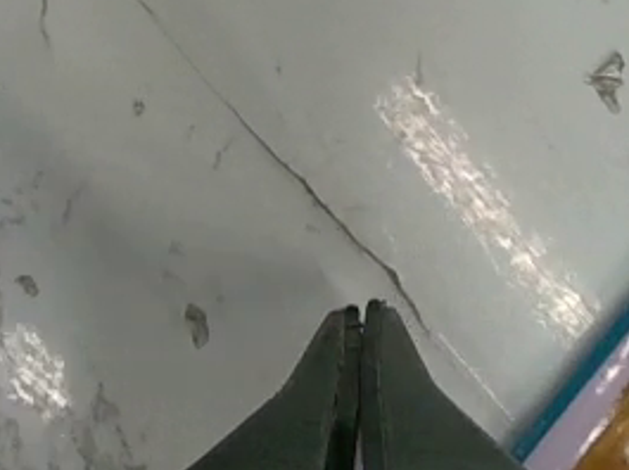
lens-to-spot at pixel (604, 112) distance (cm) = 16.6
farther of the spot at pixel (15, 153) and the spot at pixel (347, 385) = spot at pixel (15, 153)
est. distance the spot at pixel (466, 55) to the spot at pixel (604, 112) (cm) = 2.8
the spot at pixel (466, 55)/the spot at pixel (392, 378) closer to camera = spot at pixel (392, 378)
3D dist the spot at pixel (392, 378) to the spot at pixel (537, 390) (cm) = 7.1
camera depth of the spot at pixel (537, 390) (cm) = 17.1
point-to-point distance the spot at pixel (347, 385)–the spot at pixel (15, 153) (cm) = 7.3
